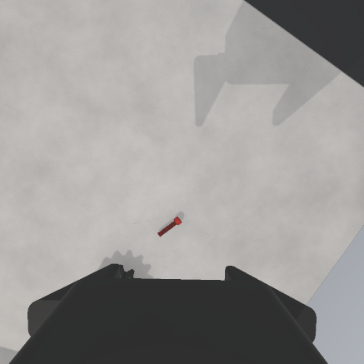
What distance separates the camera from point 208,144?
0.272m

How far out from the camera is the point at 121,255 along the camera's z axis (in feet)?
0.910

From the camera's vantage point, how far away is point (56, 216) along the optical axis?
270mm

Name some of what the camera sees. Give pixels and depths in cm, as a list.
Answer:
- bolt (170,226): 27.1 cm

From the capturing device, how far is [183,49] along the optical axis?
26.1cm

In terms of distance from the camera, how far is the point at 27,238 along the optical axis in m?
0.270

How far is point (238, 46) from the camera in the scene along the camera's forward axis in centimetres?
26.4

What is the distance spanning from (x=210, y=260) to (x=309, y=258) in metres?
0.102

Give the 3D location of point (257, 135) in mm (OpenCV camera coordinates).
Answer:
(73, -46, 274)

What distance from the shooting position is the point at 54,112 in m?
0.260

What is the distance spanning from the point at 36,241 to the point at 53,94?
14.4 centimetres

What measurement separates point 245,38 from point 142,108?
118 millimetres

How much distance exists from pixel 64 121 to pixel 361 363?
2.291 ft

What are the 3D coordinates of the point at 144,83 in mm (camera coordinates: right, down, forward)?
(-36, -94, 262)

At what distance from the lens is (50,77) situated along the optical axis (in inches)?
10.09
